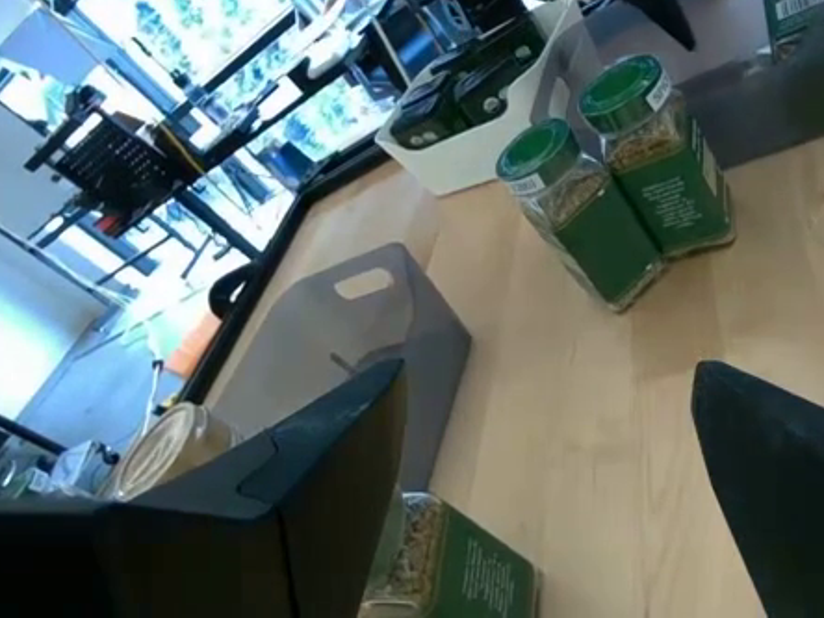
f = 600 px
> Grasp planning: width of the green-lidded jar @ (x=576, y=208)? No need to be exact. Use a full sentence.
Side to side, the width of the green-lidded jar @ (x=576, y=208) is about 4 centimeters.
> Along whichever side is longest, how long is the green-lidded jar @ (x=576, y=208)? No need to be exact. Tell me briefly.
At its longest, the green-lidded jar @ (x=576, y=208) measures roughly 11 centimeters.
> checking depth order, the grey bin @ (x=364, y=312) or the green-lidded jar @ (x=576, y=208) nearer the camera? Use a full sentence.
For the grey bin @ (x=364, y=312) versus the green-lidded jar @ (x=576, y=208), closer to the camera is the green-lidded jar.
